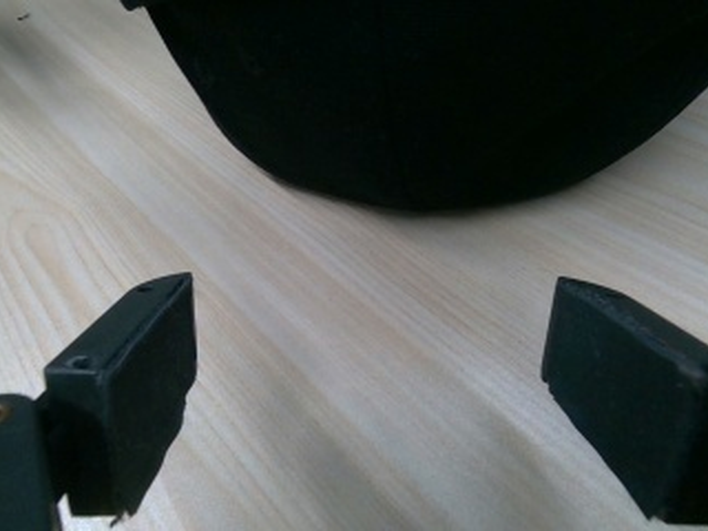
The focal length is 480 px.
The surface at (417, 262) is less than 90 millimeters from camera, true? Yes or no?
No.

Which sits further from the lens, the surface at (242, 476) or the surface at (483, 246)?
The surface at (483, 246).

In terms of distance to the camera, which is greater: the surface at (638, 51) or the surface at (142, 120)?
The surface at (142, 120).

How far would I have to move to get from the surface at (142, 120) to the surface at (501, 248) in a straight line?
165 millimeters.

Checking: how far is the surface at (501, 248) from my camera right now?
151 millimeters.

What distance is the surface at (658, 206) from the camera at?
154 millimeters.

What is the Euclidean distance between the surface at (242, 476) and the surface at (483, 246)?
96 millimeters.

How far apart are the surface at (658, 206) and the surface at (638, 51) in real space, point to point?
56 millimeters.

